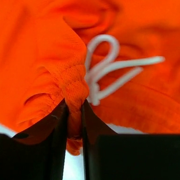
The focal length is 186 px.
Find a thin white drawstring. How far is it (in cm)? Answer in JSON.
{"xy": [109, 65], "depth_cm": 17.8}
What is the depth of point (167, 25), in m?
0.172
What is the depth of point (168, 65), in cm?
18.6
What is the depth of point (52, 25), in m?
0.165
